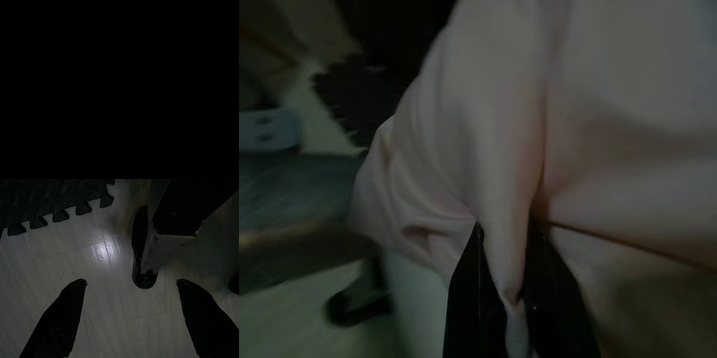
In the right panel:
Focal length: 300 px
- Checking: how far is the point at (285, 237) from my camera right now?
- Looks like 19.2cm.
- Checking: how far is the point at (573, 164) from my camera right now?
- Looks like 8.8cm.
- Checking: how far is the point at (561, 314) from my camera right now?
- Looks like 6.4cm.
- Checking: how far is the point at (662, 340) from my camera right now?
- Looks like 7.5cm.
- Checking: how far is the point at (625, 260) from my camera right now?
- Looks like 7.8cm.
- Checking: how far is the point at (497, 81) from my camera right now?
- Looks like 10.1cm.
